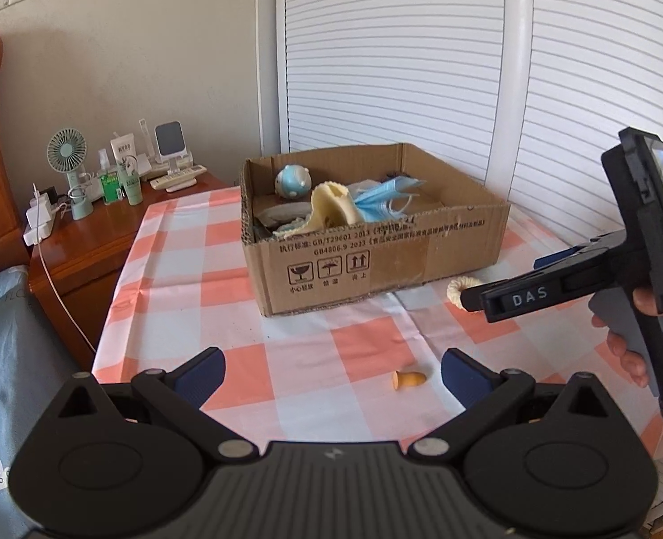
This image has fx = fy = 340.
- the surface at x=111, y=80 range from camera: 64cm.
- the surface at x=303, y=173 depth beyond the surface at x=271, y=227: 7cm.
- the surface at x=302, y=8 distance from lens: 72cm.
